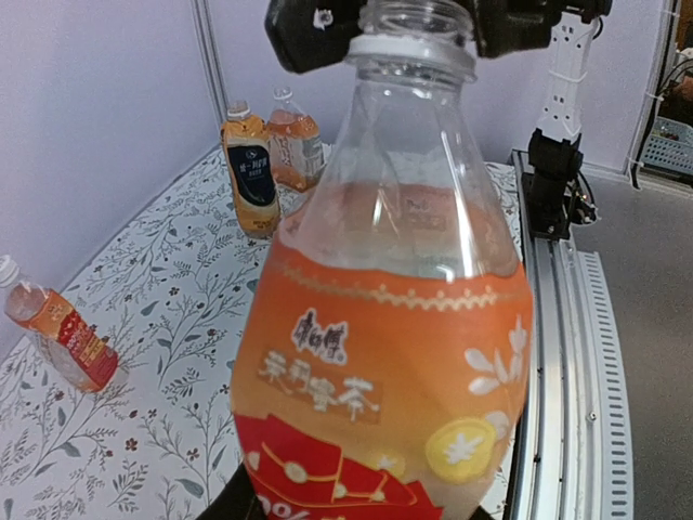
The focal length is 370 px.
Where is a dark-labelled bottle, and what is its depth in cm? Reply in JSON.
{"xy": [251, 167], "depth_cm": 49.7}
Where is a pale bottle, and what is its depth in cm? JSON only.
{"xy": [298, 141], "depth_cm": 58.7}
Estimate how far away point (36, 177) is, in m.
0.459
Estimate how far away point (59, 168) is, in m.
0.500
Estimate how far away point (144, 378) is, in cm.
39.0
